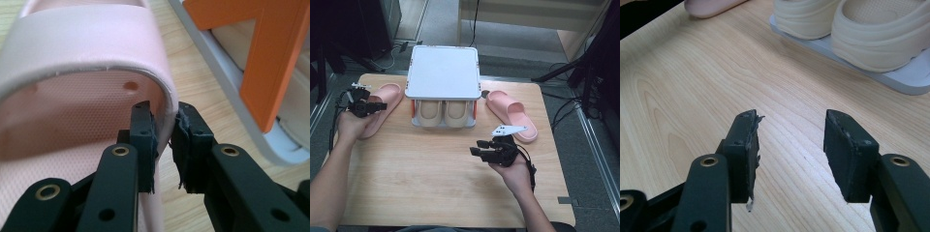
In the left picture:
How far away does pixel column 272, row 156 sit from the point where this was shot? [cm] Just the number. 17.0
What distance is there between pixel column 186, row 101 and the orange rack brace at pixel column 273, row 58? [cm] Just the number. 6.7
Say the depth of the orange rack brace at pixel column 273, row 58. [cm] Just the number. 14.6
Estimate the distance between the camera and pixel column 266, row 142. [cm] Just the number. 17.0
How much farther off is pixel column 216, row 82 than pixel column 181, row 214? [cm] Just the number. 5.6
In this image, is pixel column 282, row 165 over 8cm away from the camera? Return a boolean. True
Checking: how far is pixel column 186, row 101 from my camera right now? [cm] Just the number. 17.7
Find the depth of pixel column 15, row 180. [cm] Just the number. 9.9
